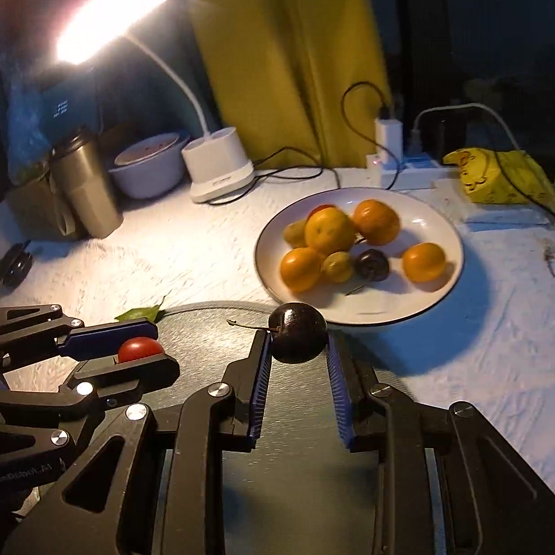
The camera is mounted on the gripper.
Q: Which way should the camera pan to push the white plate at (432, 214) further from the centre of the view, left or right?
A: left
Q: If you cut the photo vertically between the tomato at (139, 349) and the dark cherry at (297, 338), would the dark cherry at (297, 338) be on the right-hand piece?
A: yes
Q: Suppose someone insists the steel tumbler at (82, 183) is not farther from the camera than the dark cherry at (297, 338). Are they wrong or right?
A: wrong
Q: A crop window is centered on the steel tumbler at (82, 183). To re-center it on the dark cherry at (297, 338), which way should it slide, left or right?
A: right
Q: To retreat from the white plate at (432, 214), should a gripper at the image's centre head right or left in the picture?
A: left
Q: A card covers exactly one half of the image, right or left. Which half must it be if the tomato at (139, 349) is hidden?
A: left
